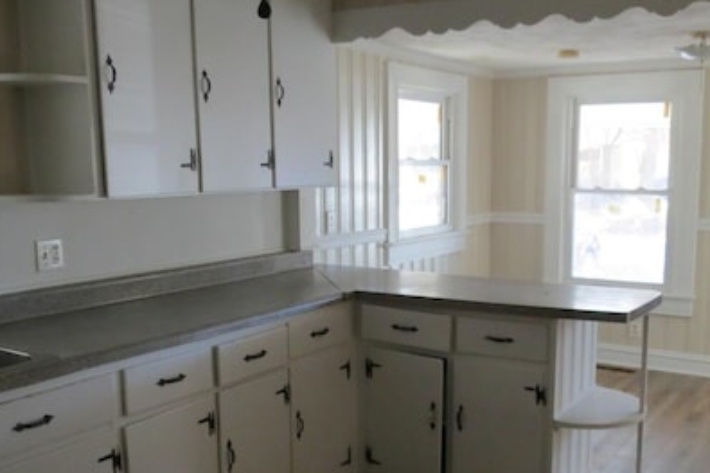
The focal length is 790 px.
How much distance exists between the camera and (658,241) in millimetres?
5646

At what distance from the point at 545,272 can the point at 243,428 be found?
3774 millimetres

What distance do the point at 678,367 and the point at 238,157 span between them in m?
3.81

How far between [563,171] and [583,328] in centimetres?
299

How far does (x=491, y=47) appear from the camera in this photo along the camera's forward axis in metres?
4.77

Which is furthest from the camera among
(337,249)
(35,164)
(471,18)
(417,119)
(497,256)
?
(497,256)

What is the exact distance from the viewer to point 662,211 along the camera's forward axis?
5599 mm

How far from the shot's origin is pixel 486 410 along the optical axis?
314cm

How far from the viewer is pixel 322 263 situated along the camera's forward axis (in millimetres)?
4247

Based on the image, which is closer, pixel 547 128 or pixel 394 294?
pixel 394 294

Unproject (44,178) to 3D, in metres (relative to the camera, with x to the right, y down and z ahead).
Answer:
(-1.10, -0.20, 2.86)

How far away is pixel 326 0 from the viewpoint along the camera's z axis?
3.80 metres

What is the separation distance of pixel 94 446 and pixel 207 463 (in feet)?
1.62

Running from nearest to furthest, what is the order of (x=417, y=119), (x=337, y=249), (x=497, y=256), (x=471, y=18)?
1. (x=471, y=18)
2. (x=337, y=249)
3. (x=417, y=119)
4. (x=497, y=256)

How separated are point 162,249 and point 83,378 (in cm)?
113

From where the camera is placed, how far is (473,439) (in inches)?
125

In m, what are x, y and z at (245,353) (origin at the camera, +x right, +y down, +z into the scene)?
(-0.40, 0.43, 2.85)

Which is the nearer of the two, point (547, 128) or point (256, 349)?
point (256, 349)

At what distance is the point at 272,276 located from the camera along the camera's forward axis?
381 cm

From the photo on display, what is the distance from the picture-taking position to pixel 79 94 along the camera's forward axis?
274cm

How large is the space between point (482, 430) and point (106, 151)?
70.5 inches

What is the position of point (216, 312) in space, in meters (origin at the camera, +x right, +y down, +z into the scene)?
(-0.51, 0.28, 2.91)

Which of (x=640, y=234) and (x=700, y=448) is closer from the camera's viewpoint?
(x=700, y=448)
